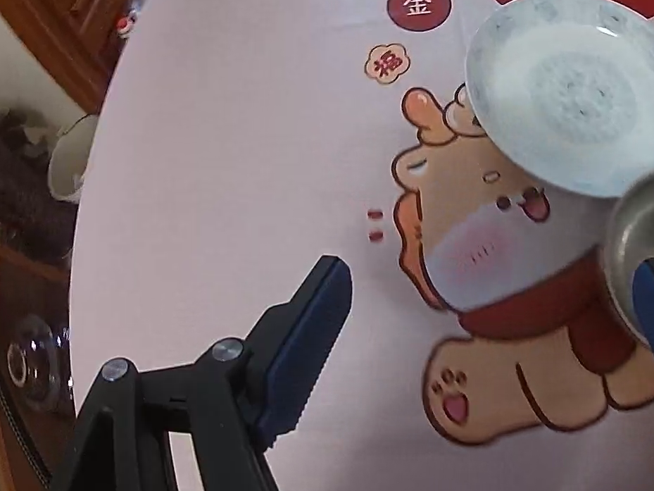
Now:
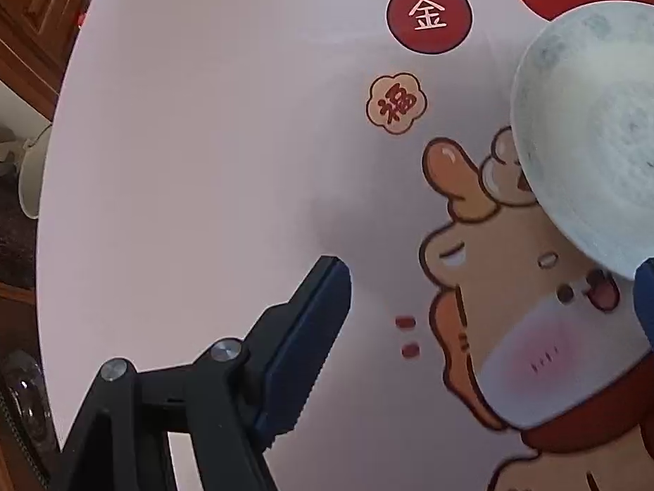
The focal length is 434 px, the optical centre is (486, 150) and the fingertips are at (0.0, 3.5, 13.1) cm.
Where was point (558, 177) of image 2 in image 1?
[502, 115]
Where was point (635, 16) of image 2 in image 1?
[580, 4]
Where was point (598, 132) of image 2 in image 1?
[539, 87]
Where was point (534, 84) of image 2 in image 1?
[487, 49]
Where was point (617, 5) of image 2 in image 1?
out of view
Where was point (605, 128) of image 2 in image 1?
[546, 84]
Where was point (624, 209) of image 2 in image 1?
[556, 142]
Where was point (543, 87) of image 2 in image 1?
[496, 52]
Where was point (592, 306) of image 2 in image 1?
[525, 215]
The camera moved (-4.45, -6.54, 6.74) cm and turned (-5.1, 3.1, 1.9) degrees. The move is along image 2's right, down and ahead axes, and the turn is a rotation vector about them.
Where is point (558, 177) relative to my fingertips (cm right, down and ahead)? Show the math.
Same point in image 1: (502, 115)
Lens distortion: small
Corrected for the turn = (502, 115) rotated by (5.1, -3.1, -1.9) degrees = (477, 76)
Parallax in y = 76 − 177 = -101 px
Pixels from centre = 76 − 150 = -74 px
Depth = (focal length × move down − pixels from centre × move ahead) ÷ parallax = (434 × (-6.54) − (-74) × 6.74) ÷ (-101) = (-2838.36 − (-498.76)) ÷ (-101) = -2339.6 ÷ (-101) = 23.2 cm
Right of the camera = (x − centre x) × depth ÷ focal length = (558 − 486) × 23.2 ÷ 434 = 3.8 cm
Down from the camera = (y − centre y) × depth ÷ focal length = (177 − 150) × 23.2 ÷ 434 = 1.4 cm
Offset = (right, down, depth) − fingertips = (3.8, 1.4, 23.2) − (0.0, 3.5, 13.1) = (3.8, -2.1, 10.1) cm
Would closing now pinch that exact spot? no
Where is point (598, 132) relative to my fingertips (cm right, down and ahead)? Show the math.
Same point in image 1: (539, 87)
Lens distortion: small
Corrected for the turn = (539, 87) rotated by (5.1, -3.1, -1.9) degrees = (513, 46)
Parallax in y = 46 − 132 = -86 px
Pixels from centre = 46 − 150 = -104 px
Depth = (focal length × move down − pixels from centre × move ahead) ÷ parallax = (434 × (-6.54) − (-104) × 6.74) ÷ (-86) = (-2838.36 − (-700.96)) ÷ (-86) = -2137.4 ÷ (-86) = 24.9 cm
Right of the camera = (x − centre x) × depth ÷ focal length = (598 − 486) × 24.9 ÷ 434 = 6.4 cm
Down from the camera = (y − centre y) × depth ÷ focal length = (132 − 150) × 24.9 ÷ 434 = -1.0 cm
Offset = (right, down, depth) − fingertips = (6.4, -1.0, 24.9) − (0.0, 3.5, 13.1) = (6.4, -4.5, 11.8) cm
Would closing now pinch that exact spot? no
